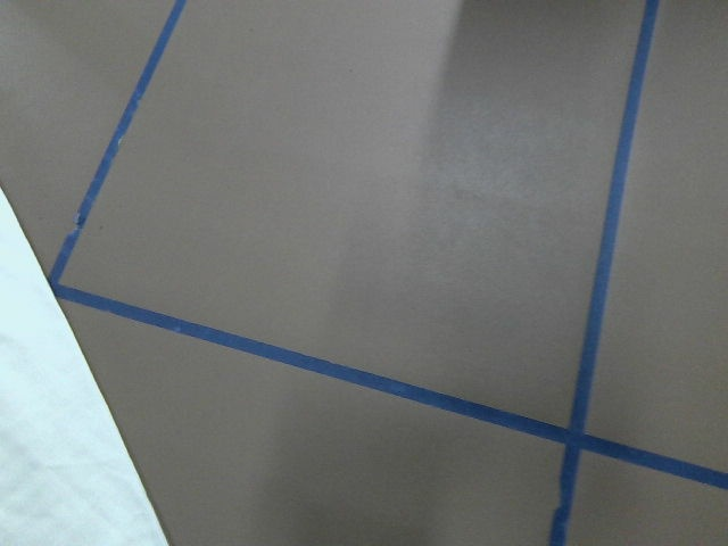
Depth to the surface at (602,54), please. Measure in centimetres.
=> Somewhere near 42.5 centimetres.
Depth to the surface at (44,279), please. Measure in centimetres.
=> Somewhere near 40.9 centimetres.
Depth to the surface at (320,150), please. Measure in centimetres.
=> Somewhere near 42.2 centimetres.
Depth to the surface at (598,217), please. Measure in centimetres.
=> Somewhere near 38.7 centimetres.
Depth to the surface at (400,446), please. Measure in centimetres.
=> Somewhere near 35.5 centimetres.
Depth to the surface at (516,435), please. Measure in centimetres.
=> Somewhere near 35.1 centimetres.
